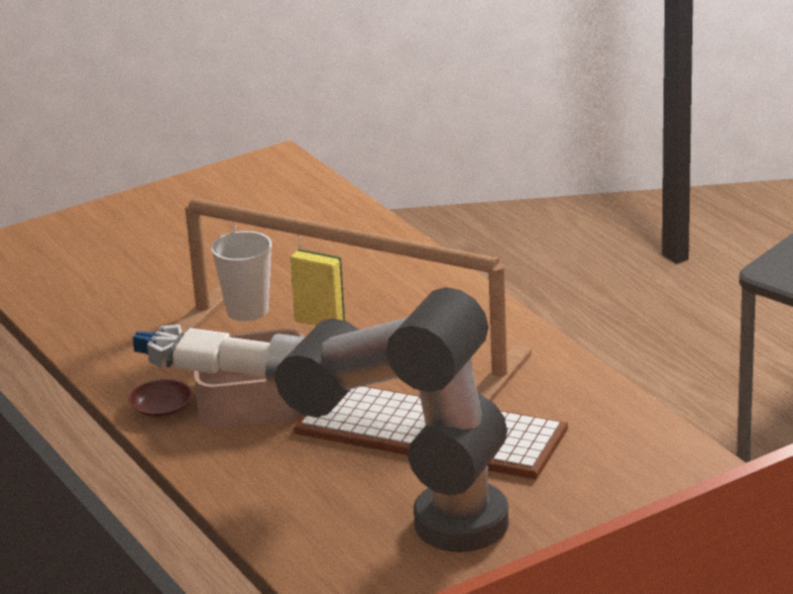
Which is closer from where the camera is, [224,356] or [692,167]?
[224,356]

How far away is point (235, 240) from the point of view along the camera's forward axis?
132.45 inches

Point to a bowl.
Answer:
(161, 397)

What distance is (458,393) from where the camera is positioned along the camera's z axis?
2823 millimetres

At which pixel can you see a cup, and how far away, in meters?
[244, 273], 3.302 meters

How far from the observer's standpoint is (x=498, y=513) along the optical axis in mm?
2915

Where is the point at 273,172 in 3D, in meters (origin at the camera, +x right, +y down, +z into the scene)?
(-0.211, -0.212, 3.878)

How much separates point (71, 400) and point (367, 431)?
6.535 ft

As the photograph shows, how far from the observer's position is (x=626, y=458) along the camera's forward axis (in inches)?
120.91

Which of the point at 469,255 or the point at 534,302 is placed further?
the point at 534,302

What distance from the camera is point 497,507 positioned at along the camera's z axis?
2.927m

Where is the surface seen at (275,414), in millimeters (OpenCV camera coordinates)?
(-170, 165, 3188)

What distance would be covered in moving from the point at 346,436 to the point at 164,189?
0.868 metres

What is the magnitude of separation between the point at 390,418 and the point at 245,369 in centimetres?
25.6

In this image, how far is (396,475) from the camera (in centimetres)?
306.3

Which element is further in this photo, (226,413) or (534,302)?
(534,302)

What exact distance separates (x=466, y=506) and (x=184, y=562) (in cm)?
166.2

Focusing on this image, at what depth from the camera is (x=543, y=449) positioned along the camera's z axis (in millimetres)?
3075

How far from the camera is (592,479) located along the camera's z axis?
3.032m
